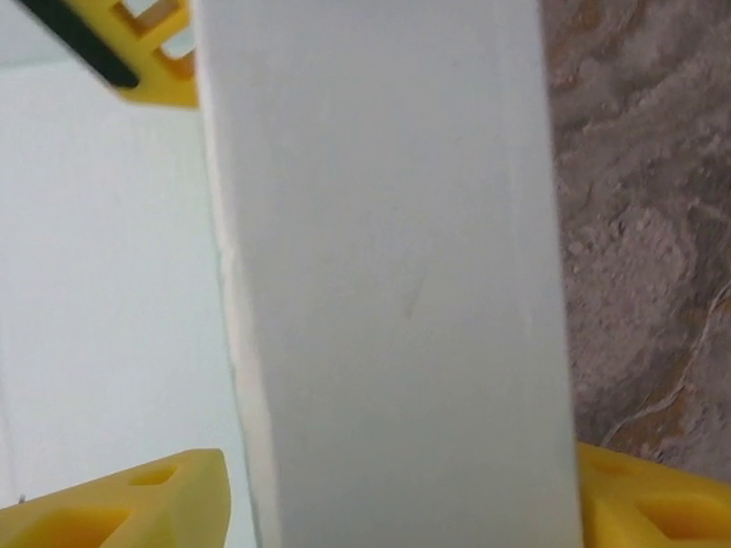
Taking 0.1 meters as the threshold, is the spot at (x=243, y=518) beyond it from the camera? Reply YES or NO. -> YES
Taking 0.09 meters as the threshold, is the spot at (x=360, y=490) beyond it from the camera? Reply YES or NO. -> NO
Taking 0.07 meters as the threshold, is the spot at (x=620, y=84) beyond it from the camera? Reply YES or NO. -> YES
Taking 0.3 meters as the threshold, is the spot at (x=652, y=340) beyond it from the camera? Reply YES or NO. -> NO
